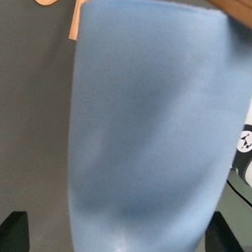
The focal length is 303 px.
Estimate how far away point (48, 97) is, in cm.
45.0
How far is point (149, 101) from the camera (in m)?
0.095
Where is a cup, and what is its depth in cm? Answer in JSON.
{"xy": [152, 153], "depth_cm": 10.0}
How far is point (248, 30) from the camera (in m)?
0.096
